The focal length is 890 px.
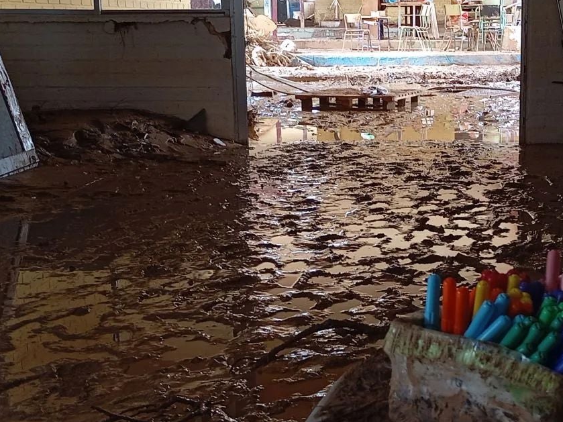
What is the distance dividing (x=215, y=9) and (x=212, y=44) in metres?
0.30

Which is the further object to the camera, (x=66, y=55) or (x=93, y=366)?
(x=66, y=55)

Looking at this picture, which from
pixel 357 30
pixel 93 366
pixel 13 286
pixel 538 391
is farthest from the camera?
pixel 357 30

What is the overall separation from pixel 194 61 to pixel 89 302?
15.3ft

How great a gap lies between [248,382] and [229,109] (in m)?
5.52

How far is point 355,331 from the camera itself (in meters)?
3.33

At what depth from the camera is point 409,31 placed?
72.6 feet

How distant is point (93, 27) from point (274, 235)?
13.6ft

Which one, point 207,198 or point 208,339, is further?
point 207,198

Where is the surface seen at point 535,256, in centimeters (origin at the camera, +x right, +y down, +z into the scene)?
(123, 22, 422)

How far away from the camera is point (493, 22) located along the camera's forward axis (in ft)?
65.6

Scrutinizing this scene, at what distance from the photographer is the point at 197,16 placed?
8.08 m

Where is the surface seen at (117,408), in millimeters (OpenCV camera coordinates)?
(-489, 598, 2787)

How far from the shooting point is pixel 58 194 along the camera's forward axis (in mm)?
6197

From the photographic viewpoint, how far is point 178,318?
11.8ft

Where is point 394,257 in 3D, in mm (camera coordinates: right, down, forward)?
(542, 223, 4280)

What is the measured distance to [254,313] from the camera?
141 inches

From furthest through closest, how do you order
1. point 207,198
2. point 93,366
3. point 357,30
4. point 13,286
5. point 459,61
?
point 357,30, point 459,61, point 207,198, point 13,286, point 93,366

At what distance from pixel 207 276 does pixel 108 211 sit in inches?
66.7

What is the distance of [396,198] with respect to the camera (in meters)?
5.63

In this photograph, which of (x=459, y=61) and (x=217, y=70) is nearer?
(x=217, y=70)

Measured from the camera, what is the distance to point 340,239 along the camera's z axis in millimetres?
4657

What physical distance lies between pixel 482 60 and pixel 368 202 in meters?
12.6
